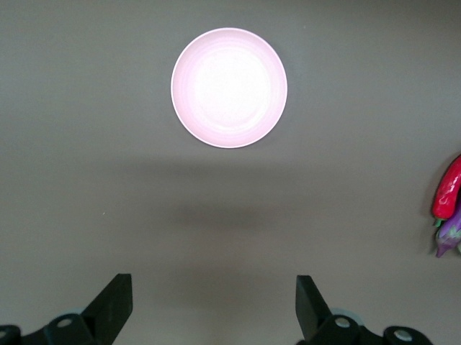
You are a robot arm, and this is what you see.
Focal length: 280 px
**Looking at this photo, what's the depth of the red chili pepper? Answer in cm.**
52.8 cm

**Let's figure out how wide the pink plate is. Answer in cm.**
19.7 cm

**what's the real distance the pink plate at (x=229, y=78) to the red chili pepper at (x=444, y=205)
Answer in cm.**
47.0 cm

**Compute the depth of the pink plate in camera coordinates. Answer in cm.**
48.7 cm

